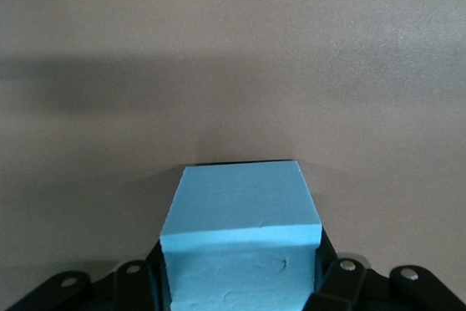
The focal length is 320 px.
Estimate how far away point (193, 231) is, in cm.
11.8
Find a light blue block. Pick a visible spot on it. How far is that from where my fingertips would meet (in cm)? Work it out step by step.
Where the fingertips would meet: pixel (246, 233), depth ≈ 16.4 cm
Light blue block: pixel (240, 239), depth ≈ 12.0 cm
Ahead = object depth - fingertip depth = 12.0 - 16.4 = -4.4 cm
Right of the fingertips ≈ 0.1 cm
Down from the fingertips ≈ -1.4 cm
Distance = √(ahead² + right² + down²) = √((-4.4)² + 0.1² + (-1.4)²) = 4.6 cm
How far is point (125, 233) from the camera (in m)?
0.185
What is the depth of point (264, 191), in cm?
14.7
